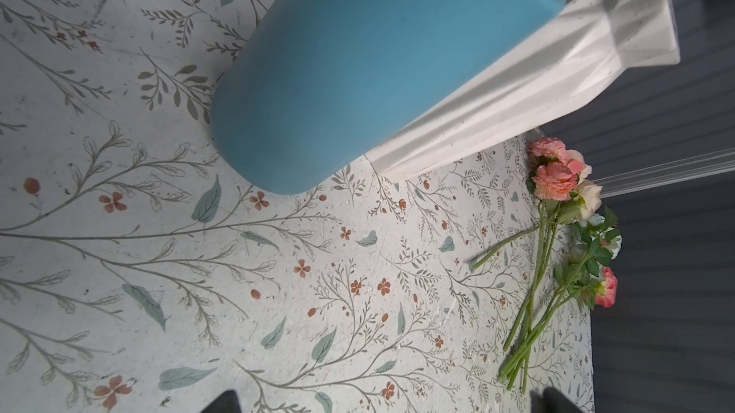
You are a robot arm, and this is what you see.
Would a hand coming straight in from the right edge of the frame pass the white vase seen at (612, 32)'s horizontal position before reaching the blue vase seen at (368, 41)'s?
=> yes
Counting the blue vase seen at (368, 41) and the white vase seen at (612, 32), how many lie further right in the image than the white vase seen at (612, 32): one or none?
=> none
